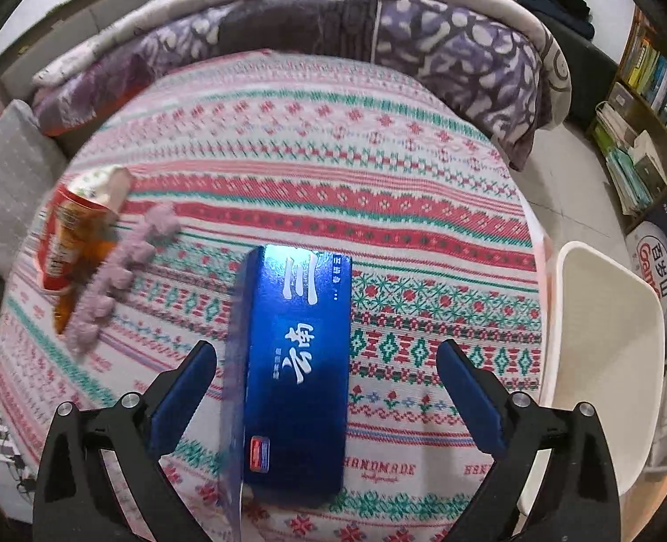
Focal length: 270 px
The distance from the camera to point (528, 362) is 12.9 cm.
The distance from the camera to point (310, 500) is 7.7 cm.
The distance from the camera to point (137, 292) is 16.3 cm.
